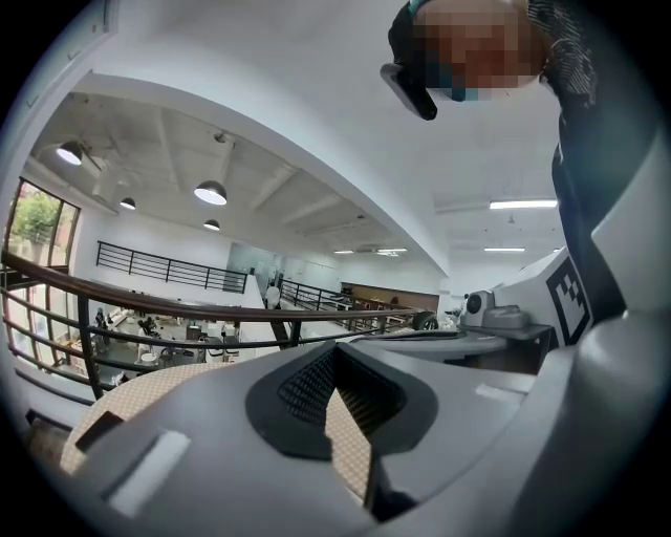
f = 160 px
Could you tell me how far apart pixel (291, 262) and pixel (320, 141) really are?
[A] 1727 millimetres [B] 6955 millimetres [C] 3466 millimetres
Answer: B
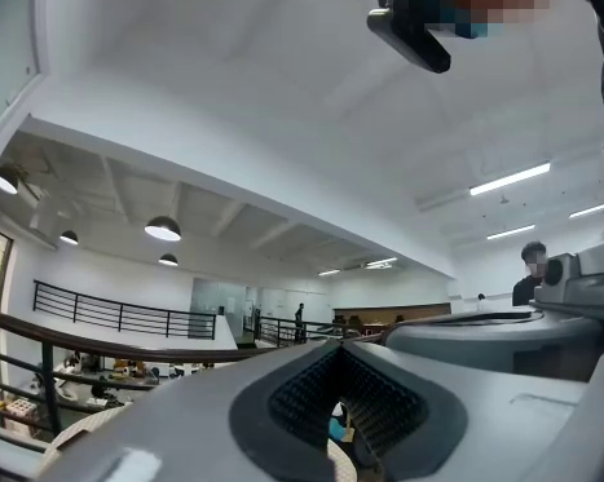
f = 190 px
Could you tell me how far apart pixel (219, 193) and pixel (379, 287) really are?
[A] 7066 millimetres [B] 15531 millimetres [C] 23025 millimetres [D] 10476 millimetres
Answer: A
